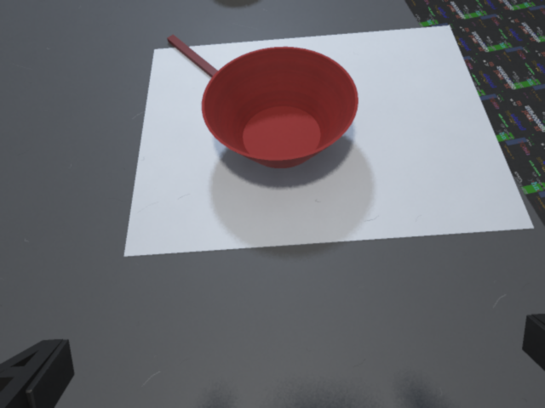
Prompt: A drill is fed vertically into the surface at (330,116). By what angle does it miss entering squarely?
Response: 59 degrees

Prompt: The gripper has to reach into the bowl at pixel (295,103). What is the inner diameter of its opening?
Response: 124 mm

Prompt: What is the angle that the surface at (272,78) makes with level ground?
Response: 59 degrees

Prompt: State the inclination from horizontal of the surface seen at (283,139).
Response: 0 degrees

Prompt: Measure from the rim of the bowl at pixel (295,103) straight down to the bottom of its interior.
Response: 46 mm

